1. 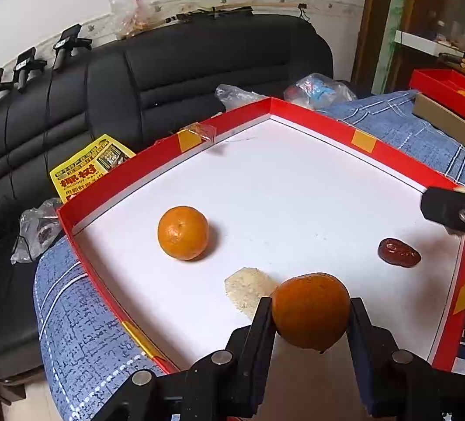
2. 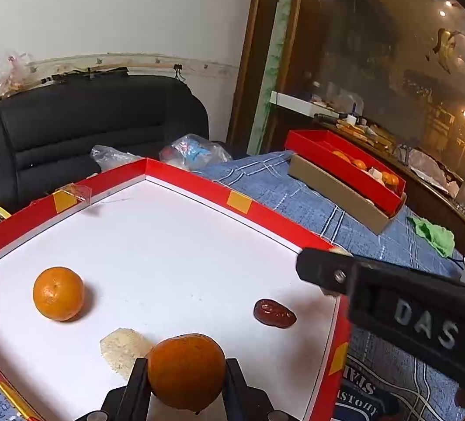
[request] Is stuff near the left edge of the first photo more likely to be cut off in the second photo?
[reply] yes
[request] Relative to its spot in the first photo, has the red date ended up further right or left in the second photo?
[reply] left
